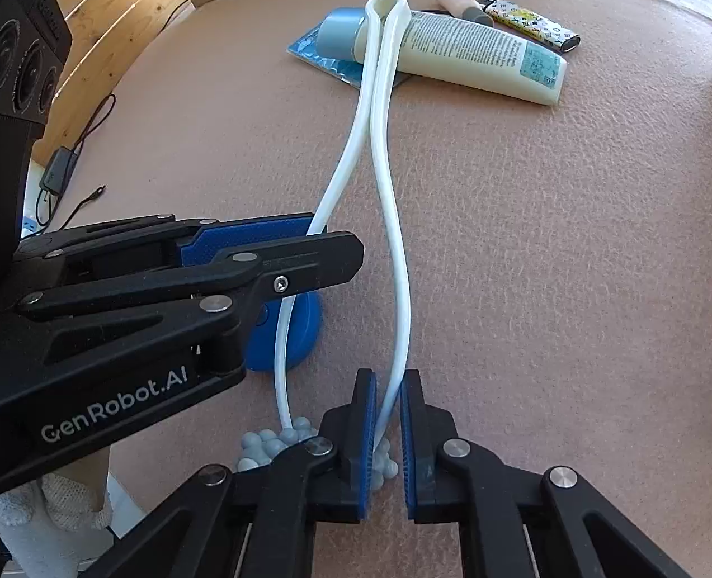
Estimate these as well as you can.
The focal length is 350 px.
deeper of pixel column 217, row 261 and pixel column 485, row 187 = pixel column 485, row 187
depth difference (pixel column 229, row 55 farther than pixel column 382, row 339) (mm) = 127
depth of pixel column 440, row 256 (mm) = 140
